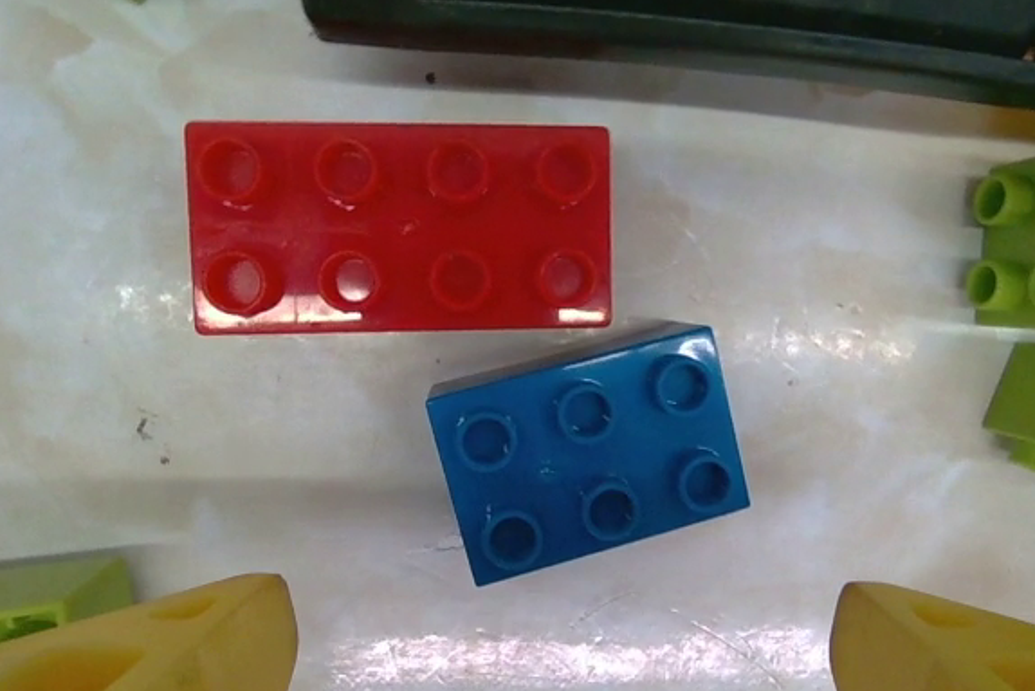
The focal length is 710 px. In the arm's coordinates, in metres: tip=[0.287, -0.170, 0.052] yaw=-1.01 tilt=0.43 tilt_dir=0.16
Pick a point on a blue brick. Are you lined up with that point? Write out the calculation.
Blue brick: pixel (599, 448)
Spot straight below the gripper: (541, 563)
Offset right in the image ≈ 0.009 m
Offset up in the image ≈ 0.018 m
Image right, in the arm's axes = (cos(yaw), sin(yaw)) = (cos(-1.01), sin(-1.01)) = (0.532, -0.847)
Image up, in the arm's axes = (-sin(yaw), cos(yaw)) = (0.847, 0.532)
Move = offset right * image right + offset up * image up = 0.009 * (0.532, -0.847) + 0.018 * (0.847, 0.532) = (0.020, 0.002) m
New position = tip + move = (0.287, -0.170) + (0.020, 0.002) = (0.307, -0.168) m
Length of the move = sqrt(0.020^2 + 0.002^2) = 0.02010 m
Lined up (within 0.02 m)? 0.02010 >= 0.02, so no
